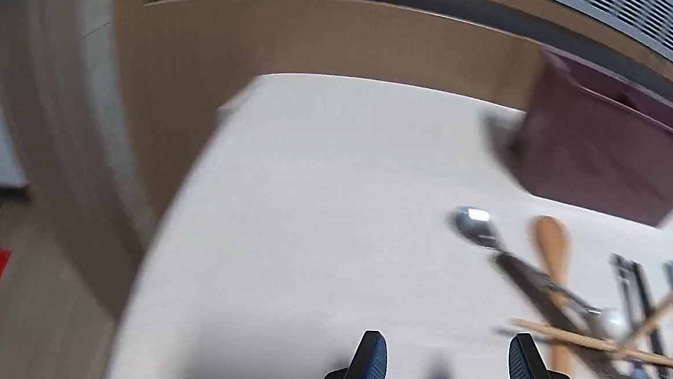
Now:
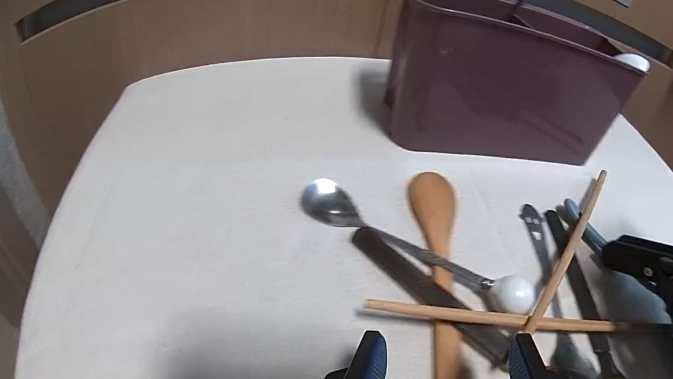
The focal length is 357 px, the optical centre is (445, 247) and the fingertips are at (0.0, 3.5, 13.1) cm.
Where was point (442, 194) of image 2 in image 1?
[560, 236]
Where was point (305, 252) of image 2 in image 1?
[455, 264]
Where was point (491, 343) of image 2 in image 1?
[593, 360]
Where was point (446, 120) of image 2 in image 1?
[566, 175]
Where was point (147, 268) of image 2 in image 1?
[305, 248]
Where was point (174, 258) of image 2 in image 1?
[334, 245]
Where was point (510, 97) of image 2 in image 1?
[616, 164]
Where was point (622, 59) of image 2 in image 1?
out of view
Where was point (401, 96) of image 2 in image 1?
[535, 149]
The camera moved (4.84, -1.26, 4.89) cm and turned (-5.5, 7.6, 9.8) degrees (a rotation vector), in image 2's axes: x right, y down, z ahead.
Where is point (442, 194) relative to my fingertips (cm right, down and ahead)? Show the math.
Same point in image 1: (560, 236)
Lens distortion: too large to triangulate
Depth ≈ 21.8 cm
Right of the camera = (x - centre x) * depth / focal length = (442 - 445) * 21.8 / 357 = -0.2 cm
Down from the camera = (y - centre y) * depth / focal length = (194 - 247) * 21.8 / 357 = -3.2 cm
Offset = (right, down, depth) - fingertips = (-0.2, -3.2, 21.8) - (0.0, 3.5, 13.1) = (-0.2, -6.7, 8.7) cm
If I closed now, would that point be between the fingertips? no
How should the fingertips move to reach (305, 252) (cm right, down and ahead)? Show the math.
Same point in image 1: (455, 264)
Lens distortion: too large to triangulate
Depth ≈ 17.1 cm
Right of the camera ≈ -7.1 cm
Down from the camera ≈ 0.2 cm
Offset = (right, down, depth) - fingertips = (-7.1, 0.2, 17.1) - (0.0, 3.5, 13.1) = (-7.1, -3.3, 4.0) cm
If I closed now, would that point be between the fingertips? no
